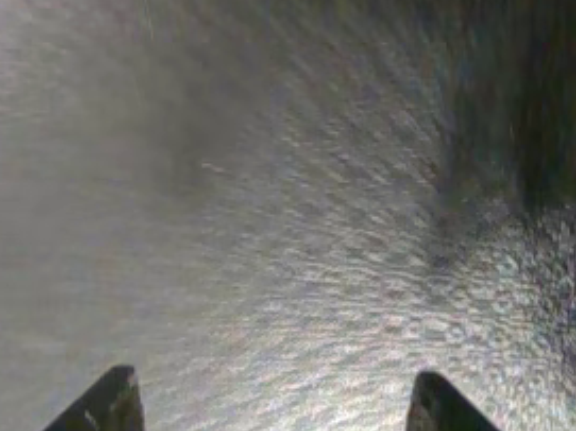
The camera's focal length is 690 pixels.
(1) Estimate the real-world distance between the round black tray @ <228, 90> and the surface at <230, 387>. In cm, please.
Solution: 5.1 cm.
(2) How much distance separates the camera from the round black tray @ <228, 90>, in cm?
Solution: 9.3 cm.
(3) Estimate the camera's range to the surface at <517, 277>. In cm, please.
Solution: 9.8 cm.
